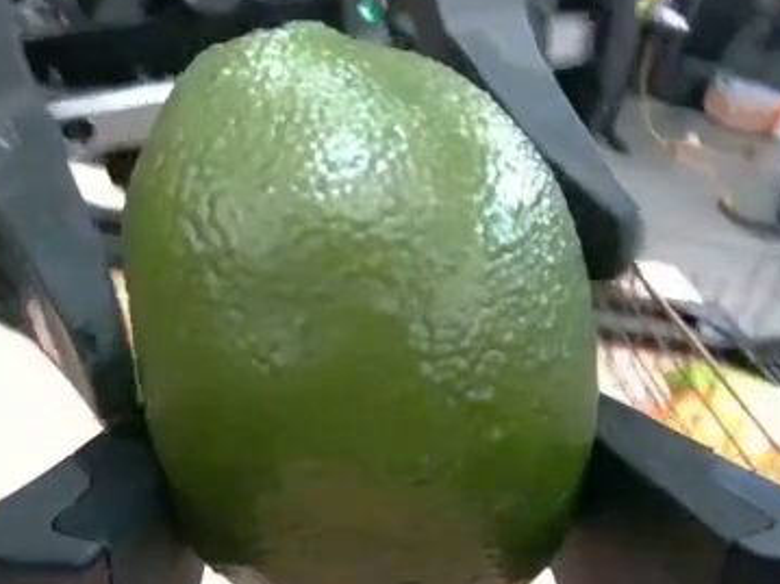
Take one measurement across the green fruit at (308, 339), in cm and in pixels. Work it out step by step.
Real size ≈ 4.7 cm
Edges: (140, 362), (590, 302)
Size in the image = √((590 − 140)² + (362 − 302)²) = 454 px
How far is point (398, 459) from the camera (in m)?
0.064
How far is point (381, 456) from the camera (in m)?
0.064
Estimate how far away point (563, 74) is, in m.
0.167
